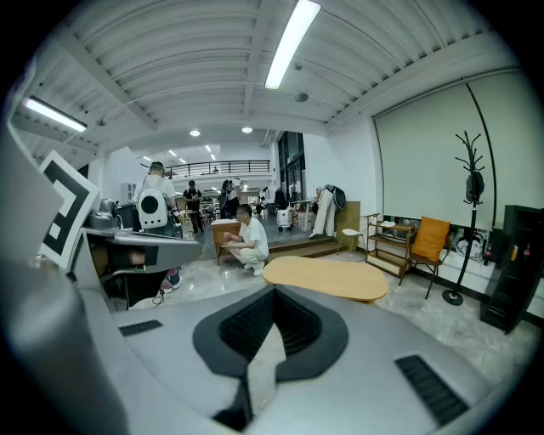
Which is nearer to us in this shot, the point at (297, 225) or the point at (279, 125)?
Answer:
point at (279, 125)
From this vantage point, how far off is the point at (320, 177) (feet)?
Answer:
10.9
For the log: distance between the point at (269, 247) and the point at (269, 238) (feet)?
Answer:
1.2
